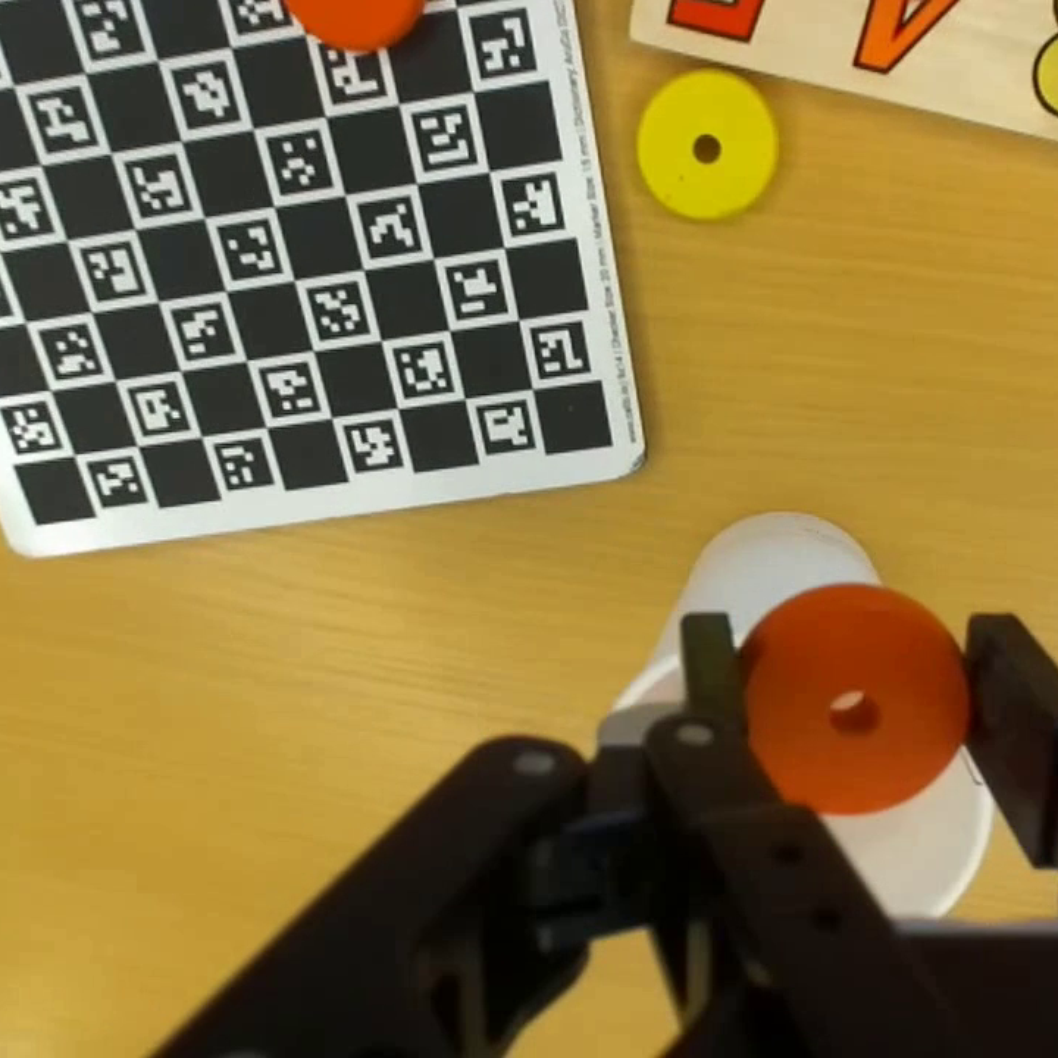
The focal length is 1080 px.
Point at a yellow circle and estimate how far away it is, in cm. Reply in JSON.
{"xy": [709, 130], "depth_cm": 27.7}
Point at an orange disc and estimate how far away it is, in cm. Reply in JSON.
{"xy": [847, 656], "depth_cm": 16.3}
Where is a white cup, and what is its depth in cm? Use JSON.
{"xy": [911, 847], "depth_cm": 24.6}
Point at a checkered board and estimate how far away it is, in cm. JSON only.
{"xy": [252, 247], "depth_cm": 29.7}
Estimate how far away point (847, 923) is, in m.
0.088
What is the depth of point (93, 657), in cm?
37.0
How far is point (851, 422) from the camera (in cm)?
31.3
